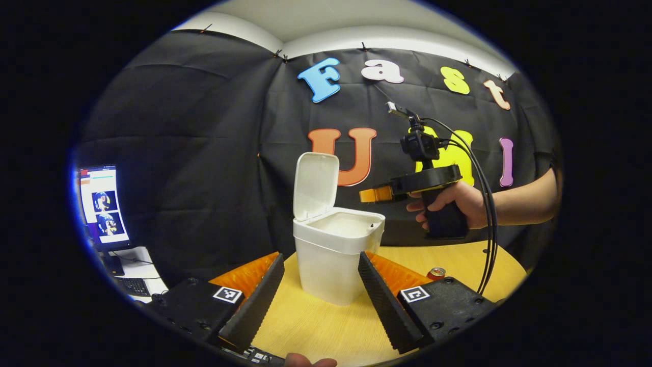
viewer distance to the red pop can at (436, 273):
36.8cm
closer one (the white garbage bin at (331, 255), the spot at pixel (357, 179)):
the white garbage bin at (331, 255)
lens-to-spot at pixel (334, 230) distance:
52.5cm
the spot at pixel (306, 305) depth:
37.4cm
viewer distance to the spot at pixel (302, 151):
75.4cm
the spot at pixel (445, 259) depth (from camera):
53.8cm
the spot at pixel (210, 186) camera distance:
60.0cm
